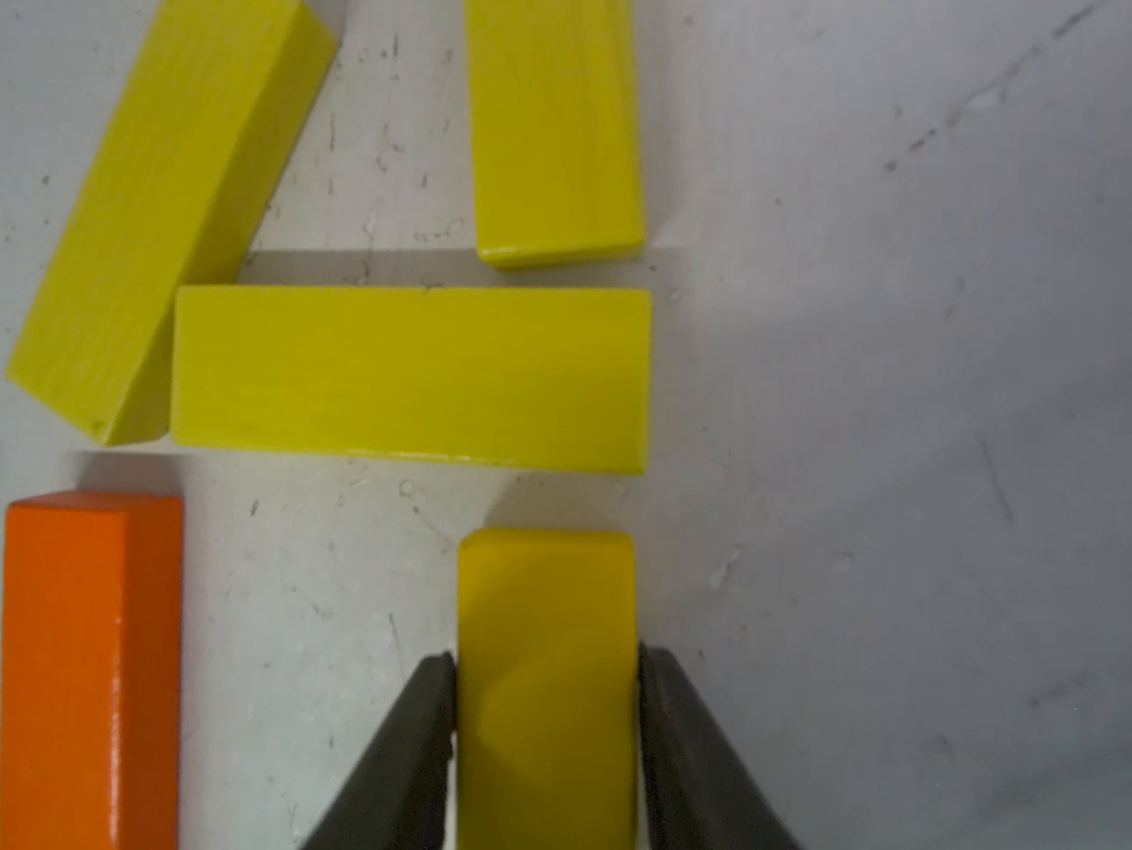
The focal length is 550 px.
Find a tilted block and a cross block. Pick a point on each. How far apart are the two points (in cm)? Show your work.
Tilted block: at (168, 192), depth ~ 10.6 cm
Cross block: at (409, 379), depth ~ 9.7 cm
Offset in the image plane ~ 6.0 cm
Depth offset = 10.6 - 9.7 = 0.9 cm
Straight-line distance = sqrt(offset in the image plane**2 + depth offset**2) = sqrt(6.0**2 + 0.9**2) = 6.1 cm
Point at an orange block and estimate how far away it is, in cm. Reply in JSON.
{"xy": [91, 680], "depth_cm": 10.7}
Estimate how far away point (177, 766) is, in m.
0.118
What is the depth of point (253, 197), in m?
0.112
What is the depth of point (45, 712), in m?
0.108
